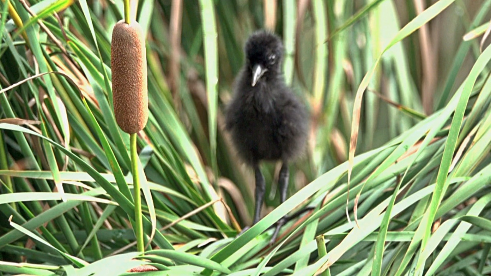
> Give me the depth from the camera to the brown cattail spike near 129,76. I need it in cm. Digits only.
61.6
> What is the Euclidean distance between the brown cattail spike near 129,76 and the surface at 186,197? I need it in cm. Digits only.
23.1
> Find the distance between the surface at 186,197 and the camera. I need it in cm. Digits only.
82.3
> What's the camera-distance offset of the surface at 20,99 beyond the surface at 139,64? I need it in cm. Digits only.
17.5
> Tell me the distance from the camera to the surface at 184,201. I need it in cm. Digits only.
82.7
